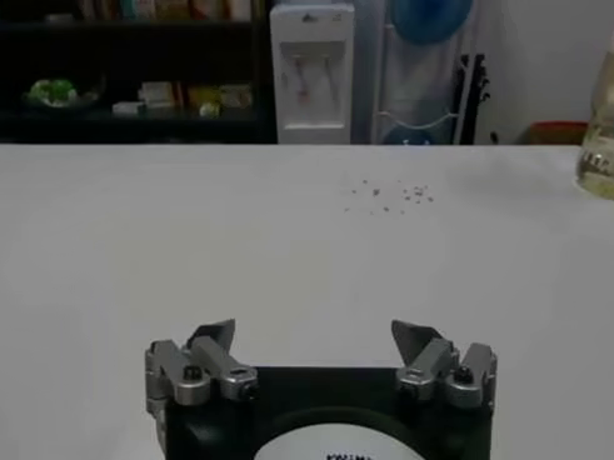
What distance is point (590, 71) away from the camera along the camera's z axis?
1752 millimetres

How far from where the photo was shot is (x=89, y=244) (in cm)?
47.1

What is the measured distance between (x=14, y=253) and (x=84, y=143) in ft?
6.288

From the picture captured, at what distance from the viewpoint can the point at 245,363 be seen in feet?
1.083

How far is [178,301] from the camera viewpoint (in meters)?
0.389

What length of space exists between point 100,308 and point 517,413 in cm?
36.0

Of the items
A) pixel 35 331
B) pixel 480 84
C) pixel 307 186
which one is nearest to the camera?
pixel 35 331

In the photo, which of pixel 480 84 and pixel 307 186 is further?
pixel 480 84

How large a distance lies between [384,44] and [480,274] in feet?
5.256

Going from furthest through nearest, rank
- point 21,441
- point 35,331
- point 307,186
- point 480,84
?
1. point 480,84
2. point 307,186
3. point 35,331
4. point 21,441

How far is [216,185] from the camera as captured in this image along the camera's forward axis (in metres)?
0.576

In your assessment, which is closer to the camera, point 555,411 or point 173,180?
point 555,411

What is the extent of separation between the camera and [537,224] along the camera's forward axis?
0.478m

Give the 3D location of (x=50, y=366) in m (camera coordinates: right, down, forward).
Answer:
(-0.211, 0.112, 0.330)

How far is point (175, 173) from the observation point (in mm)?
614

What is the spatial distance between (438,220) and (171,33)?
176.4 centimetres

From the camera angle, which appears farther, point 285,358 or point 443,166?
point 443,166

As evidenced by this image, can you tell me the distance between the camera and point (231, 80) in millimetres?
1906

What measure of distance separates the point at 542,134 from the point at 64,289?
1993mm

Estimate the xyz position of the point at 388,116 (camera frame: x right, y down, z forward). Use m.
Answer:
(0.362, -0.506, 1.866)

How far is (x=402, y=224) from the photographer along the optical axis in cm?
48.7

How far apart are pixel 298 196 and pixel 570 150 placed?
424mm

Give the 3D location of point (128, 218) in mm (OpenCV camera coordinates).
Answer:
(-226, -15, 515)
